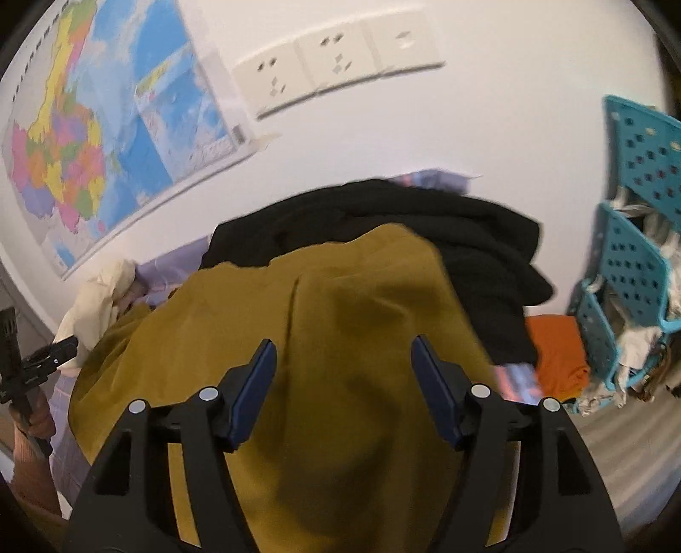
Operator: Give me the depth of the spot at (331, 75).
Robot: That's 24.8 centimeters.
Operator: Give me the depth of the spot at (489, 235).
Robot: That's 22.9 centimeters.
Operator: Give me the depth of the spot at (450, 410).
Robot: That's 6.8 centimeters.
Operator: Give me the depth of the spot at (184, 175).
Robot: That's 33.9 centimeters.
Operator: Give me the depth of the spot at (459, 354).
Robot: That's 12.6 centimeters.
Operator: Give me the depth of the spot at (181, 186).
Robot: That's 35.1 centimeters.
